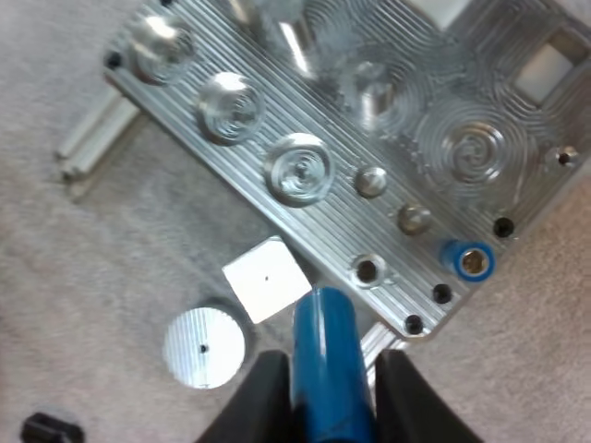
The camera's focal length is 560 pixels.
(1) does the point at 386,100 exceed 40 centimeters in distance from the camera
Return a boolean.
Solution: false
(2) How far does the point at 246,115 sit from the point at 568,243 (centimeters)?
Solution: 20.8 centimeters
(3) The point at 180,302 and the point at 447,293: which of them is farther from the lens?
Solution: the point at 180,302
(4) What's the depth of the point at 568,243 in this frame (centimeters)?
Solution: 34.5 centimeters
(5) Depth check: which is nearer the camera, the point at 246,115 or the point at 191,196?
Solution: the point at 246,115
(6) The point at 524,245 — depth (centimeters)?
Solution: 34.8 centimeters
